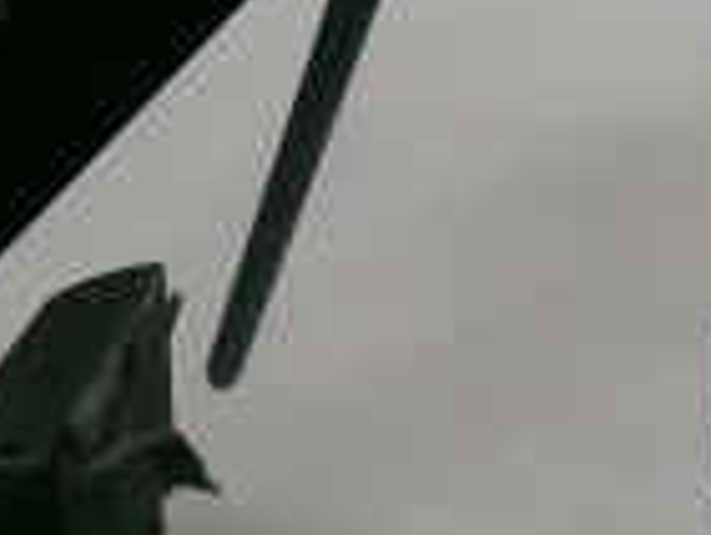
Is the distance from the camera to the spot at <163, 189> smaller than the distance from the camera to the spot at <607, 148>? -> no
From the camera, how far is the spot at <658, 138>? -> 287 mm
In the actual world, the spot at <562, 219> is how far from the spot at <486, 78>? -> 92 mm
